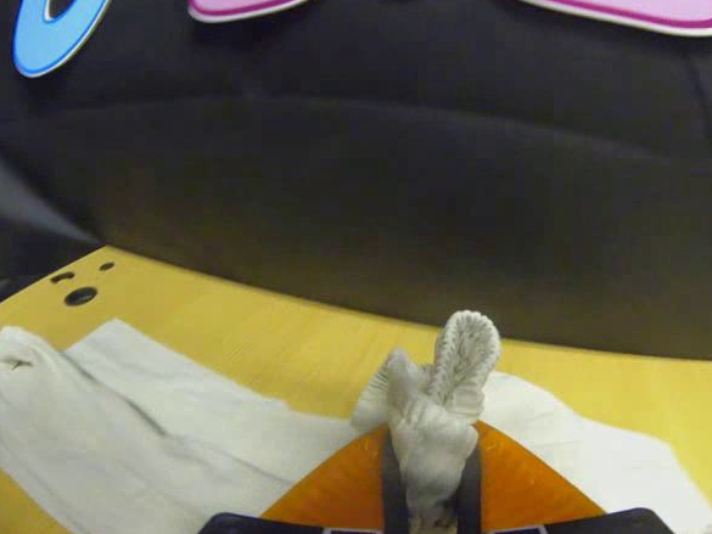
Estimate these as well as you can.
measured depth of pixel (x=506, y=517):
7.4 centimetres
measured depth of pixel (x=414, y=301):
40.3 centimetres
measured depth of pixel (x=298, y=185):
36.1 centimetres
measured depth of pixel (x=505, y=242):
32.2 centimetres
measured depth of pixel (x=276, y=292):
47.3 centimetres
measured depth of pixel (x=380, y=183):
32.9 centimetres
